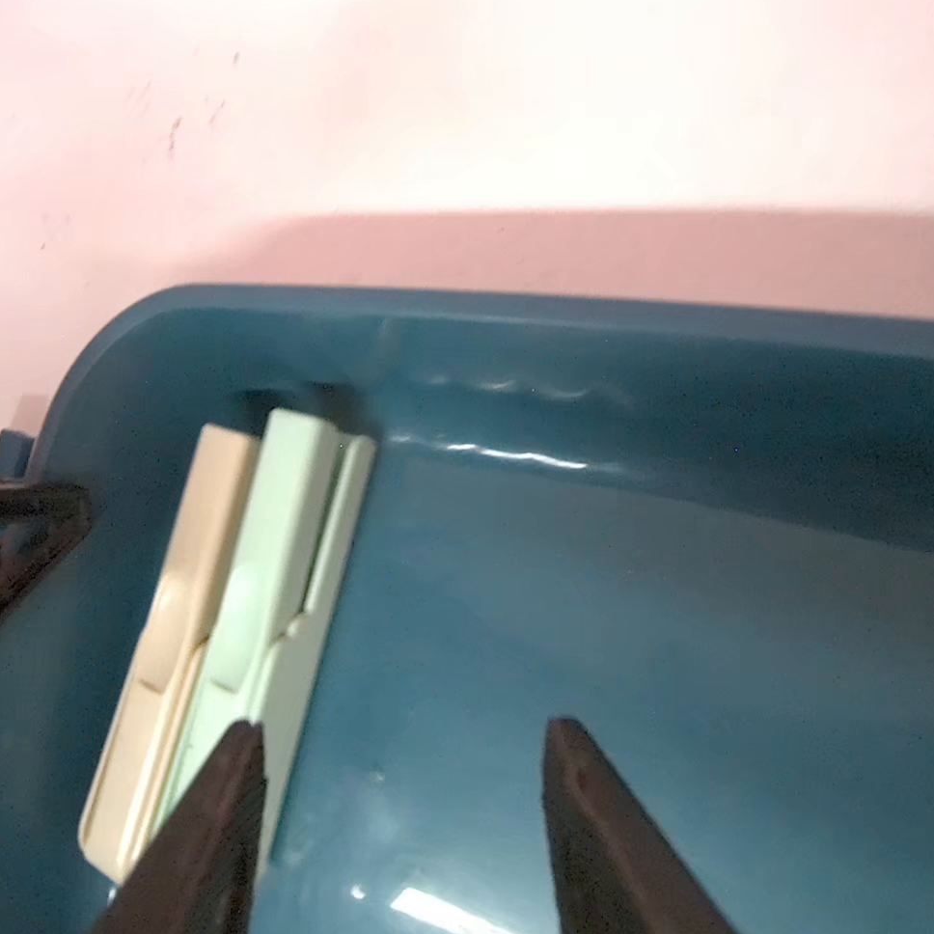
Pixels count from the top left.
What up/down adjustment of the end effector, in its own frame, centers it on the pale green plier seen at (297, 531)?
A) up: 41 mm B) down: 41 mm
B
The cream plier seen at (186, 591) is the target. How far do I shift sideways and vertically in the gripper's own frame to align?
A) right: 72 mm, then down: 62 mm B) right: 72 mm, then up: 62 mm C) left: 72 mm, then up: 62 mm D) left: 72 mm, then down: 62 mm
D
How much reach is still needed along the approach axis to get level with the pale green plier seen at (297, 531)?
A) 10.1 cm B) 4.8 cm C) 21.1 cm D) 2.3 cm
A
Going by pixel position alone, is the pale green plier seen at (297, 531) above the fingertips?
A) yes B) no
A
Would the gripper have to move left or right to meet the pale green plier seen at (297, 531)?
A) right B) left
B
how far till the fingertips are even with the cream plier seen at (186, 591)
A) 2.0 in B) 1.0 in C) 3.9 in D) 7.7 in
C
